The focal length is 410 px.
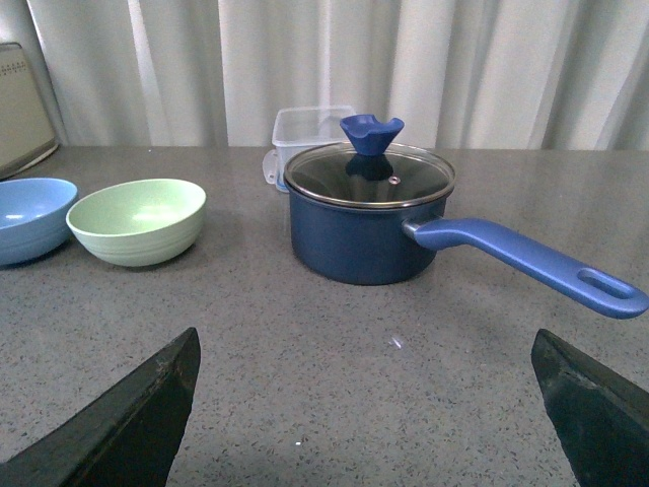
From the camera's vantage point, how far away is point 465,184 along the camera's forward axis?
0.618 meters

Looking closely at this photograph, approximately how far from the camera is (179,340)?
92mm

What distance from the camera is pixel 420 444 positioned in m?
0.252

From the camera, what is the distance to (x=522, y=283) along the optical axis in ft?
1.291

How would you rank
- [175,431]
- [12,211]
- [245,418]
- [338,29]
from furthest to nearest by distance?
1. [338,29]
2. [12,211]
3. [245,418]
4. [175,431]

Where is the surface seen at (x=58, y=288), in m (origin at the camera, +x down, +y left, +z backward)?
(0.039, 0.259, -0.389)

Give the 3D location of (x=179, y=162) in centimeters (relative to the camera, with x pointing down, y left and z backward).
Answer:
(-14.7, 25.0, -69.3)

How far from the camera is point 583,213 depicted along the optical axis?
534mm

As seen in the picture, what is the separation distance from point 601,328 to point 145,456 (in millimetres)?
380

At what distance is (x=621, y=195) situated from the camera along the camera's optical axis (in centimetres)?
58.2

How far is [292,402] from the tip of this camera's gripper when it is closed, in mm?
199

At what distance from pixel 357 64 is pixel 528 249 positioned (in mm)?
543

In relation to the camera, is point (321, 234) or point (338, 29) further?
point (338, 29)

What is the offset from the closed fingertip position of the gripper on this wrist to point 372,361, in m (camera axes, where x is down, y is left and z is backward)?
(0.065, -0.029, -0.210)

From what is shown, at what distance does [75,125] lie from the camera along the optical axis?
29.74 inches

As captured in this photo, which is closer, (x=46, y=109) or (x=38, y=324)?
(x=38, y=324)

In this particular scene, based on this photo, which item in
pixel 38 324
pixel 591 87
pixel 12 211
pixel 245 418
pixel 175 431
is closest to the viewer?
pixel 175 431

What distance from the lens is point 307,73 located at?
0.717 meters

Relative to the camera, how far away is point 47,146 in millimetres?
734

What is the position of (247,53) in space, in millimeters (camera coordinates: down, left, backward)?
(-333, 131, -684)

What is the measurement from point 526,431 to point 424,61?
2.003 feet

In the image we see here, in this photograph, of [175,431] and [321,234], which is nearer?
[175,431]

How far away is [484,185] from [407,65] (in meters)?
0.253

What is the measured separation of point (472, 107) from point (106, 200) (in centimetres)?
63.5

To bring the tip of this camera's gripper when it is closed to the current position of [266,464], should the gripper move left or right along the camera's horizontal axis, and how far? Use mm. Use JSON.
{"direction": "left", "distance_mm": 43}

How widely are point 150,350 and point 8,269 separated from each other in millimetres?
222

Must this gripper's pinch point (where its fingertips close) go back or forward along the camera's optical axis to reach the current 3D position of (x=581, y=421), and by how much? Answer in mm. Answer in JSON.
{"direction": "back", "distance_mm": 17}
